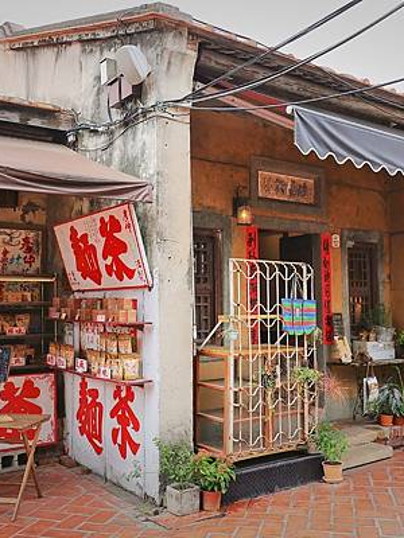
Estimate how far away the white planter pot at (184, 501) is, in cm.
499.2
